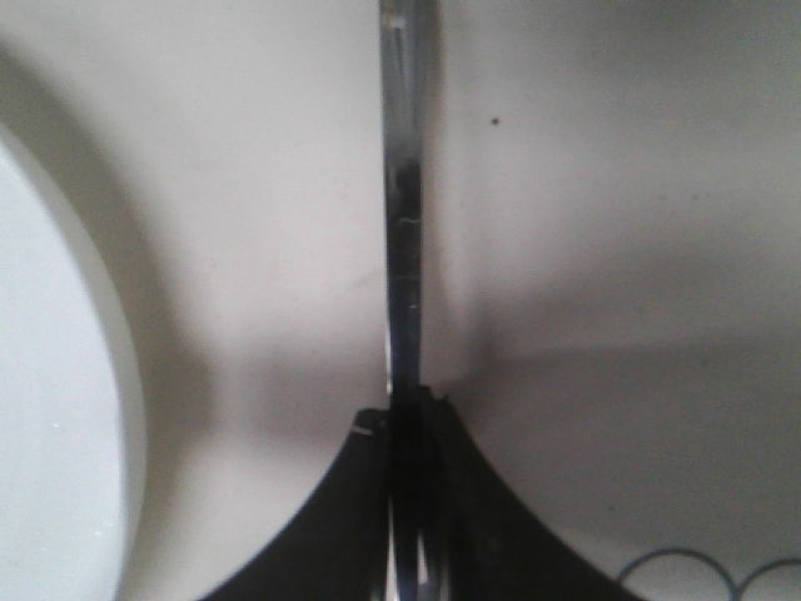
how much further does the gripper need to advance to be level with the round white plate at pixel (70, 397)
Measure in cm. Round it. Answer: ~2 cm
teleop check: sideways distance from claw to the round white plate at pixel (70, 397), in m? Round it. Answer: Left 0.08 m
